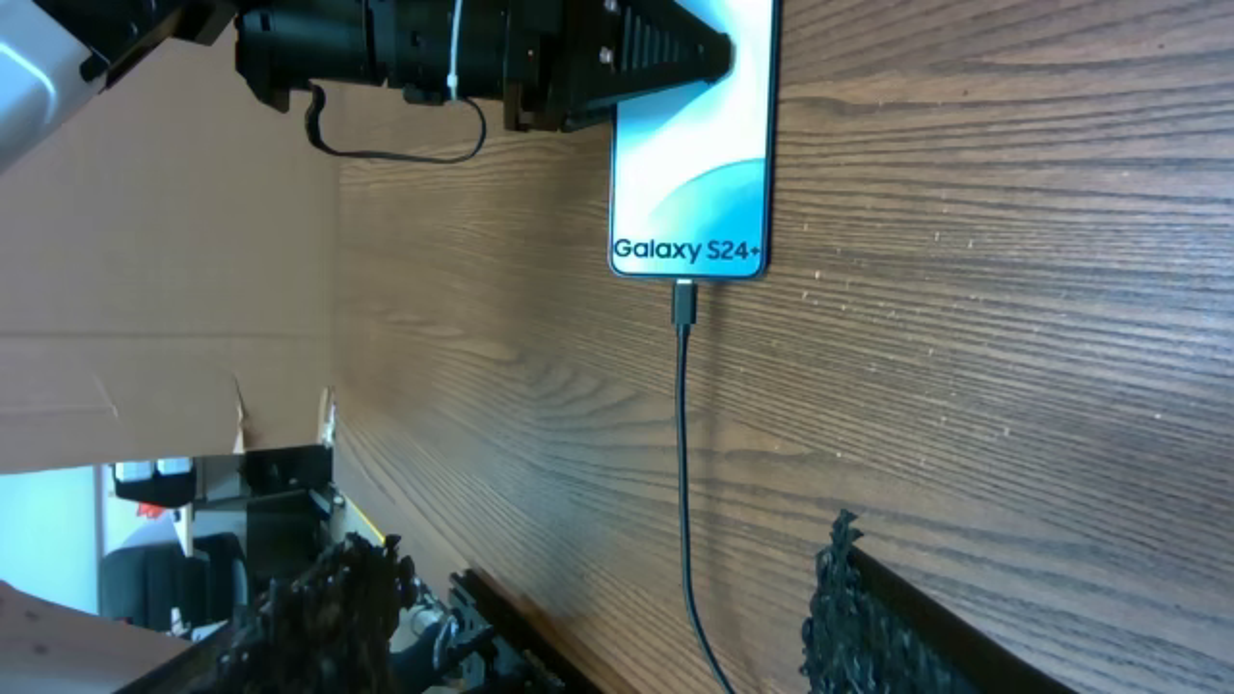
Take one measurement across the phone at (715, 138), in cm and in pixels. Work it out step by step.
Actual size ≈ 8.1 cm
Endpoints: (615, 134), (773, 141)
Size in pixels = sqrt((773 - 615)^2 + (141 - 134)^2) = 158 px
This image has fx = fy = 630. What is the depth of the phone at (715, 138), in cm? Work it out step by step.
Depth = focal length * actual size / size in pixels = 630 * 8.1 / 158 = 32.3 cm
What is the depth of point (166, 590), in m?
2.815
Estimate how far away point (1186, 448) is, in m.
0.187
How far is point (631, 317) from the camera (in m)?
0.379
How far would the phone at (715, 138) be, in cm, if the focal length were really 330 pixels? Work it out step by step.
Depth = focal length * actual size / size in pixels = 330 * 8.1 / 158 = 16.9 cm
